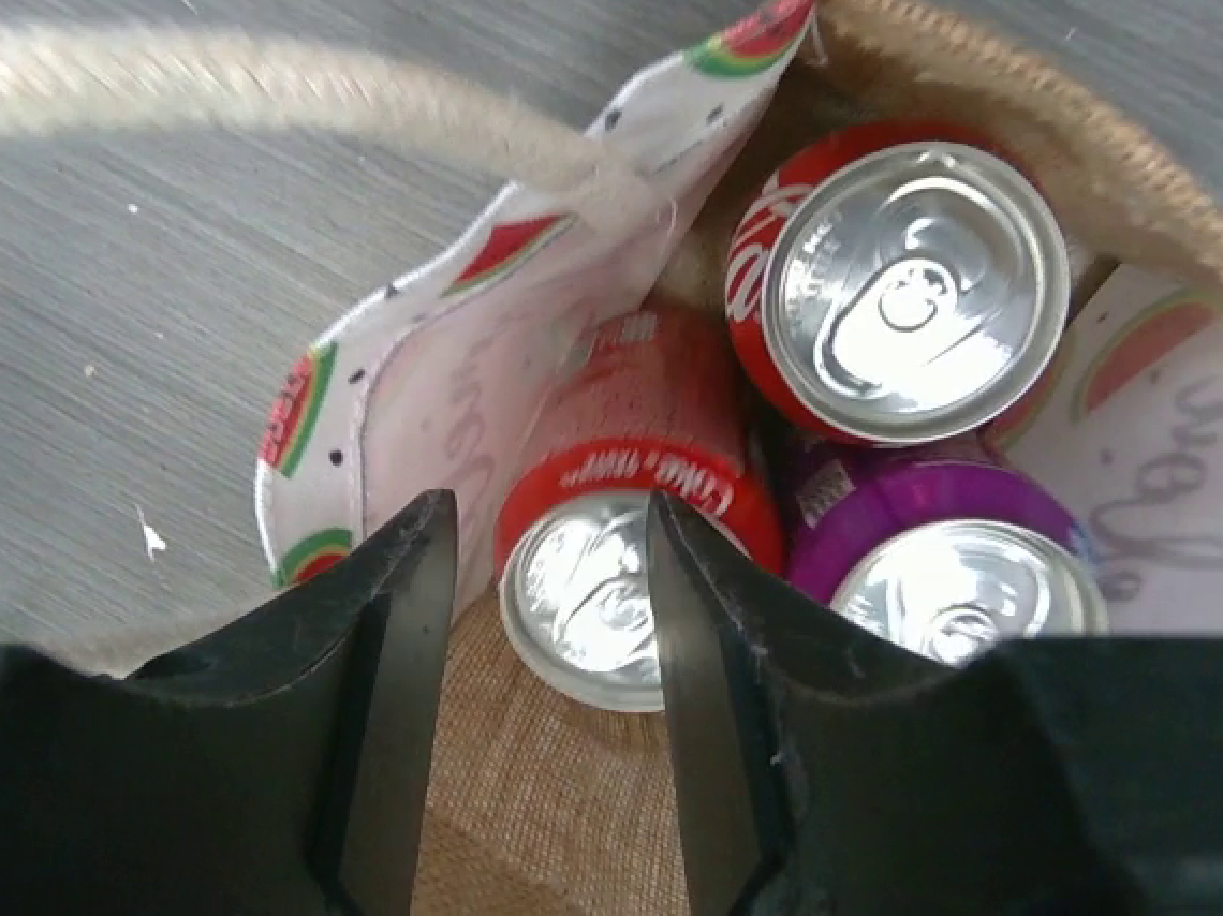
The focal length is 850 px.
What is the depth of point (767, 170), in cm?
25.4
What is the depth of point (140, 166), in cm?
29.3
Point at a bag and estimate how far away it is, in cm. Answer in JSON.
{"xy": [552, 818], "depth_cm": 21.4}
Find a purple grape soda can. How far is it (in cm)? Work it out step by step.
Location: (947, 552)
Endpoints: (791, 552), (1091, 548)
Apparent size = √((1091 - 791)² + (552 - 548)²) = 300 px
Real size ≈ 5.8 cm
Depth = focal length · real size / apparent size = 850 · 5.8 / 300 = 16.4 cm
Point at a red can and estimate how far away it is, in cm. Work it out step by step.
Location: (900, 262)
Endpoints: (726, 284), (1067, 284)
Apparent size = 1067 - 726 = 341 px
Real size ≈ 6.0 cm
Depth = focal length · real size / apparent size = 850 · 6.0 / 341 = 15.0 cm
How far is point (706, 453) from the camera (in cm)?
16.9
